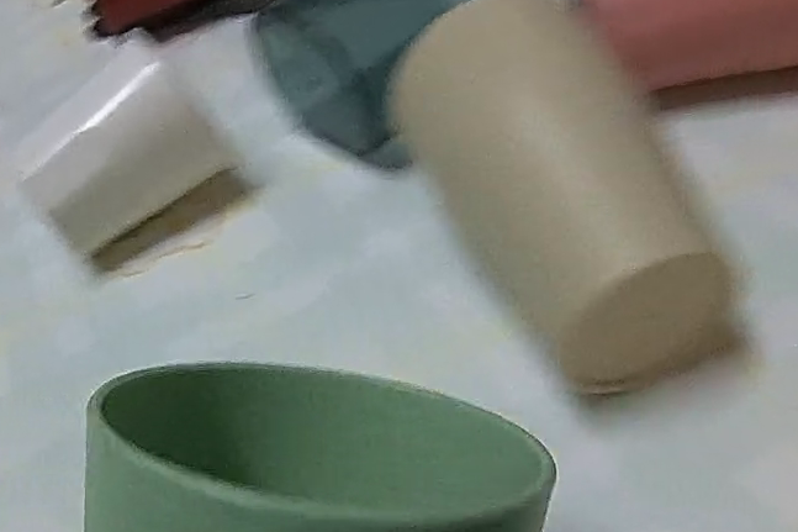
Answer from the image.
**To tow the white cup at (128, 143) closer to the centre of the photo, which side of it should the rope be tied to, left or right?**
Right.

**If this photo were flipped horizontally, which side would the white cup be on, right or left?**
Right.

